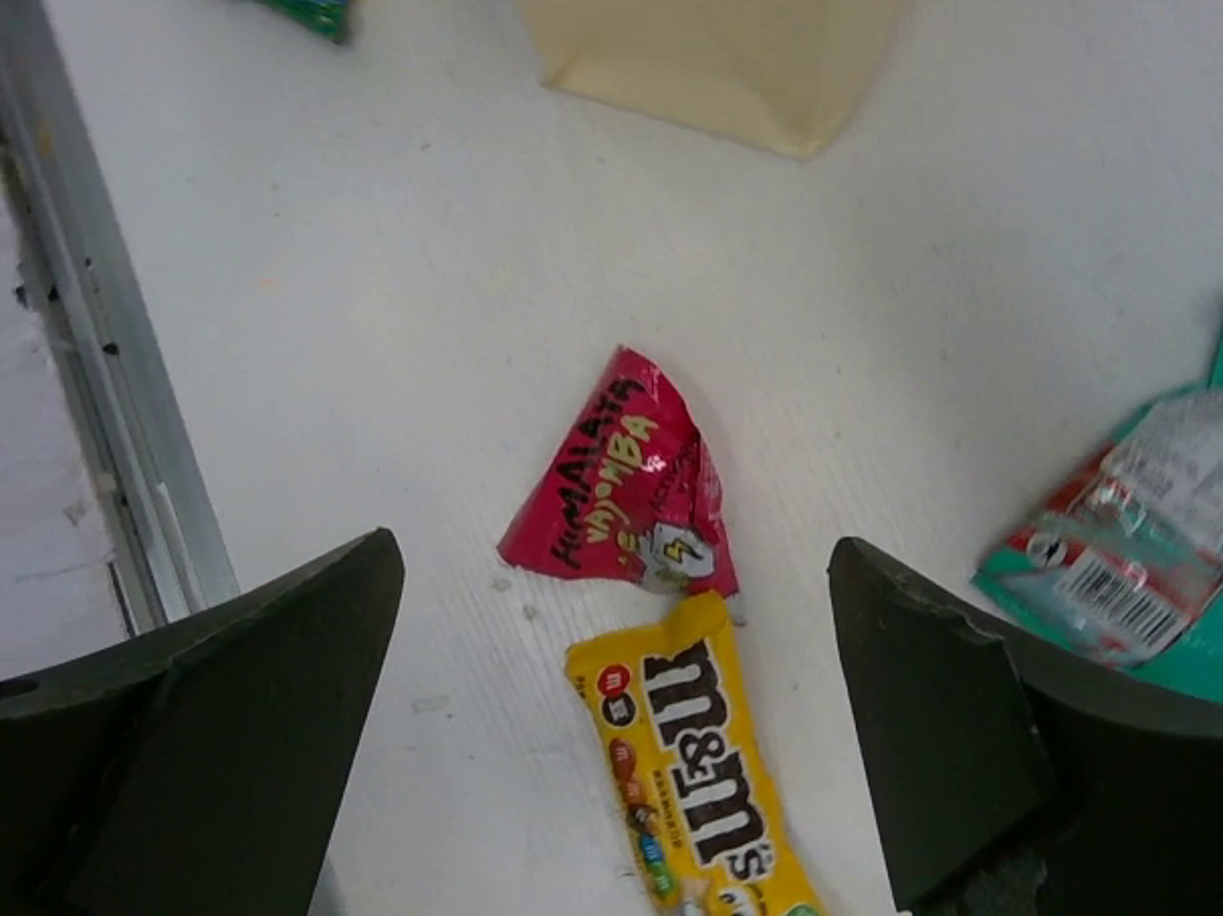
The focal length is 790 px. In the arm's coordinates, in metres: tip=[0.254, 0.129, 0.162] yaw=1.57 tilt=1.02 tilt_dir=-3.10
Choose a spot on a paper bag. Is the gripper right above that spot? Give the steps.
Paper bag: at (755, 57)
Spot straight below the gripper: (653, 563)
Gap right in the image ~ 0.035 m
Gap up in the image ~ 0.173 m
Image right, in the arm's axes = (cos(yaw), sin(yaw)) = (cos(1.57), sin(1.57)) = (0.001, 1.000)
Image up, in the arm's axes = (-sin(yaw), cos(yaw)) = (-1.000, 0.001)
Move = gap right * image right + gap up * image up = 0.035 * (0.001, 1.000) + 0.173 * (-1.000, 0.001) = (-0.173, 0.035) m
Target = tip + move = (0.254, 0.129) + (-0.173, 0.035) = (0.081, 0.164) m
Length of the move = sqrt((-0.173)**2 + 0.035**2) = 0.177 m
Lined up (within 0.02 m)? 0.177 >= 0.02, so no
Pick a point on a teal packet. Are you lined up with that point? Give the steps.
Teal packet: at (1151, 565)
Spot straight below the gripper: (653, 563)
Gap right in the image ~ 0.163 m
Gap up in the image ~ 0.000 m
Image right, in the arm's axes = (cos(yaw), sin(yaw)) = (cos(1.57), sin(1.57)) = (0.001, 1.000)
Image up, in the arm's axes = (-sin(yaw), cos(yaw)) = (-1.000, 0.001)
Move = gap right * image right + gap up * image up = 0.163 * (0.001, 1.000) + 0.000 * (-1.000, 0.001) = (0.000, 0.163) m
Target = tip + move = (0.254, 0.129) + (0.000, 0.163) = (0.254, 0.292) m
Length of the move = sqrt(0.000**2 + 0.163**2) = 0.163 m
Lined up (within 0.02 m)? 0.163 >= 0.02, so no
